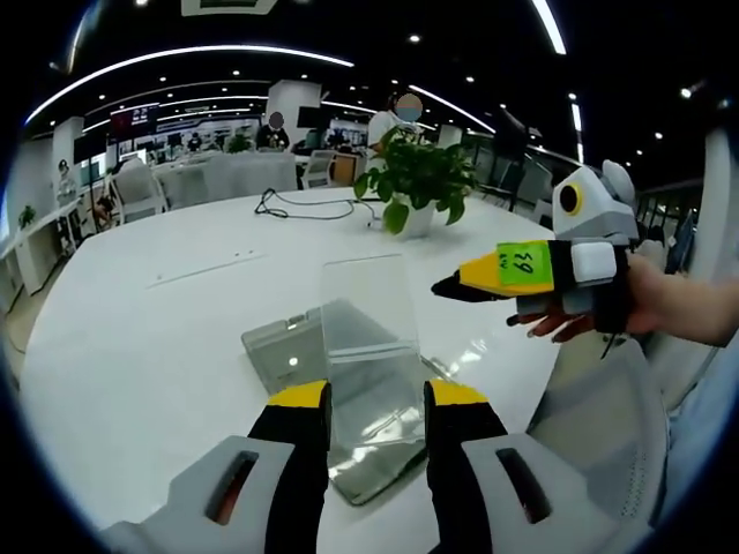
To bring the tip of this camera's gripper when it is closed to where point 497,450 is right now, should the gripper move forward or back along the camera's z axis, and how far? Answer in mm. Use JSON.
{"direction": "back", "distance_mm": 66}

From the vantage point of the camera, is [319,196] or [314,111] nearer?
[319,196]

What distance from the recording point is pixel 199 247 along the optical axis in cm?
48.8

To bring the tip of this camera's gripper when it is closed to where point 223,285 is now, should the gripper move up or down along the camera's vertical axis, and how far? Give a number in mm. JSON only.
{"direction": "up", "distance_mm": 41}

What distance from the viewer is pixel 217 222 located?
64.6 cm

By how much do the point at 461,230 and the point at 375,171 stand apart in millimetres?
416

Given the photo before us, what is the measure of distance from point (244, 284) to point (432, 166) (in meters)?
0.52

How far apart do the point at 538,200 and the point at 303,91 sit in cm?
556.0

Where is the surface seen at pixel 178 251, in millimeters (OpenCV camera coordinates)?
(-493, -62, 460)

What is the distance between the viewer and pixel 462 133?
4.40 meters

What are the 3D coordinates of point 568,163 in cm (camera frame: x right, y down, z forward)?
(416.7, -242.9, 359.1)

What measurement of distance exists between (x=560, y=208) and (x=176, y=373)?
0.45 meters

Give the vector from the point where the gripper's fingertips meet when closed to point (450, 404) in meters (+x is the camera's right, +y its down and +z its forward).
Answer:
(0.025, -0.010, -0.035)

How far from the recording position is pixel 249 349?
24.8 centimetres

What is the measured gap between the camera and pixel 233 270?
0.43 meters

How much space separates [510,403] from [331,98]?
18.794 feet

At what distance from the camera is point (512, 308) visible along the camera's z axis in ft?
1.48

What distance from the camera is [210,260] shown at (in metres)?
0.45

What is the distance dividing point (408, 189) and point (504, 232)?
2.025 ft

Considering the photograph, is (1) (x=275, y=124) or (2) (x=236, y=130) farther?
(2) (x=236, y=130)

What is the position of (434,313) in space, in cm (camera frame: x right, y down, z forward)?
(10.2, 6.4, 40.7)

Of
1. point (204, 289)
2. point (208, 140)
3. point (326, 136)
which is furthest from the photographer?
point (208, 140)

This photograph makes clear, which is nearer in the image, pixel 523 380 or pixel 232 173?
pixel 523 380

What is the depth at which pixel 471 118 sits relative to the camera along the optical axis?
4.09m

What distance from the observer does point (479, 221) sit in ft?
3.53

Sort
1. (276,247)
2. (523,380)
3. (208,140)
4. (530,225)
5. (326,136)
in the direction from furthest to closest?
1. (208,140)
2. (326,136)
3. (530,225)
4. (276,247)
5. (523,380)

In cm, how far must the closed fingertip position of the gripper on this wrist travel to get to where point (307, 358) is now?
16.7
